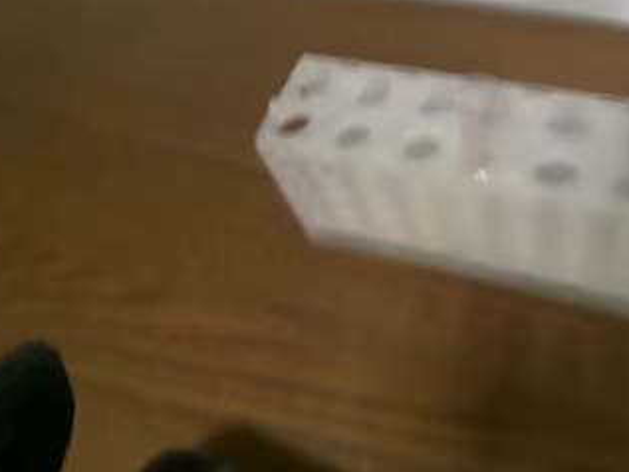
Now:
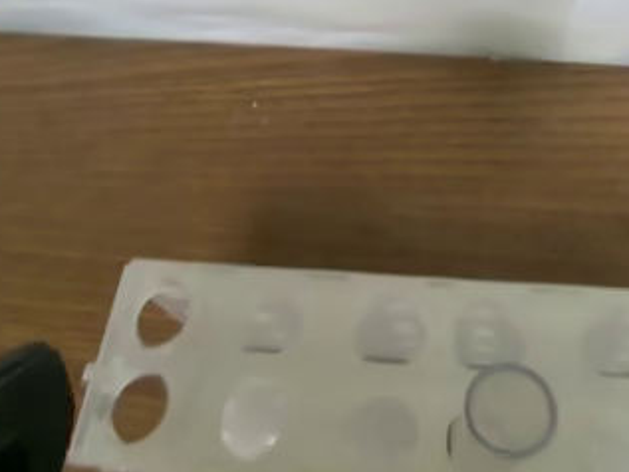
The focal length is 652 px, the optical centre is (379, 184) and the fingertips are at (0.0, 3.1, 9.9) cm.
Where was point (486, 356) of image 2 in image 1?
[489, 121]
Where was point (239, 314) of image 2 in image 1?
[355, 88]
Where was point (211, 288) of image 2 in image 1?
[343, 74]
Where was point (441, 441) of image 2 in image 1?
[454, 157]
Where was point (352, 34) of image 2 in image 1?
out of view
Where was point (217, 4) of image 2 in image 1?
out of view
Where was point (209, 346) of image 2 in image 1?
[336, 102]
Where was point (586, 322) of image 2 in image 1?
[553, 111]
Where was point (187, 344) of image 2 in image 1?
[325, 99]
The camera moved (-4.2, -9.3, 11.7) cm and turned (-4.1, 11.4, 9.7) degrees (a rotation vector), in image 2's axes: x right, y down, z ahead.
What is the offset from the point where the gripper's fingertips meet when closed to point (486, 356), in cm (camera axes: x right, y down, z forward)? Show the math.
Match in image 1: (489, 121)
Lens distortion: small
Corrected for the turn = (489, 121) rotated by (4.1, -11.4, -9.7) degrees = (343, 68)
Disparity in y = 68 - 356 = -288 px
Pixels from centre = 68 - 184 = -116 px
Depth = (focal length · move down - pixels from centre · move ahead) / disparity = (652 · (-9.3) - (-116) · 11.7) / (-288) = (-6063.6 - (-1357.2)) / (-288) = -4706.4 / (-288) = 16.3 cm
Right of the camera = (x - centre x) · depth / focal length = (486 - 379) · 16.3 / 652 = 2.7 cm
Down from the camera = (y - centre y) · depth / focal length = (356 - 184) · 16.3 / 652 = 4.3 cm
Offset = (right, down, depth) - fingertips = (2.7, 4.3, 16.3) - (0.0, 3.1, 9.9) = (2.7, 1.2, 6.4) cm
Is that point where the fingertips would close? no
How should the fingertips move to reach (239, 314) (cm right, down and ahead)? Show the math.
Match in image 1: (355, 88)
Lens distortion: small
Corrected for the turn = (355, 88) rotated by (4.1, -11.4, -9.7) degrees = (201, 53)
Disparity in y = 53 - 314 = -261 px
Pixels from centre = 53 - 184 = -131 px
Depth = (focal length · move down - pixels from centre · move ahead) / disparity = (652 · (-9.3) - (-131) · 11.7) / (-261) = (-6063.6 - (-1532.7)) / (-261) = -4530.9 / (-261) = 17.4 cm
Right of the camera = (x - centre x) · depth / focal length = (239 - 379) · 17.4 / 652 = -3.7 cm
Down from the camera = (y - centre y) · depth / focal length = (314 - 184) · 17.4 / 652 = 3.5 cm
Offset = (right, down, depth) - fingertips = (-3.7, 3.5, 17.4) - (0.0, 3.1, 9.9) = (-3.7, 0.4, 7.5) cm
Is that point where the fingertips would close? no
